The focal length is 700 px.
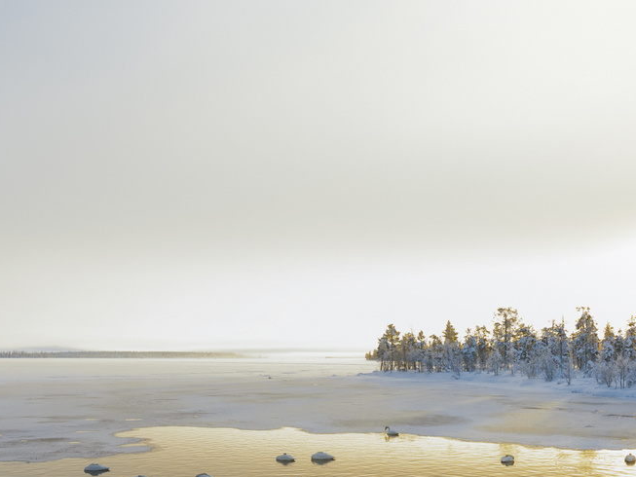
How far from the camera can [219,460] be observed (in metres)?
29.8

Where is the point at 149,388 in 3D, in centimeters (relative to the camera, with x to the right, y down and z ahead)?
(-1777, 1660, 7573)

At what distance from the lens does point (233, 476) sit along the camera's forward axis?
26362 millimetres

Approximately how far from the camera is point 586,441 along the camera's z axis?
34.7 meters

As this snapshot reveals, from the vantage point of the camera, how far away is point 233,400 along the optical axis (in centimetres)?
6131

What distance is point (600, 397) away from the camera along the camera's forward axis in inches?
2538

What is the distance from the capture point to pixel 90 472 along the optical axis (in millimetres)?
26967

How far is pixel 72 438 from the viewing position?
36843 millimetres

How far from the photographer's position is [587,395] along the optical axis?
67397 millimetres

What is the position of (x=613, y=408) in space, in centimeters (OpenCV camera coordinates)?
(2375, 1369, 5314)

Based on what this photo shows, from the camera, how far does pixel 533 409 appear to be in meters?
53.3

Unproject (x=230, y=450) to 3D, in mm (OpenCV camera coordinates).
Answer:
(-3989, 10186, 32775)
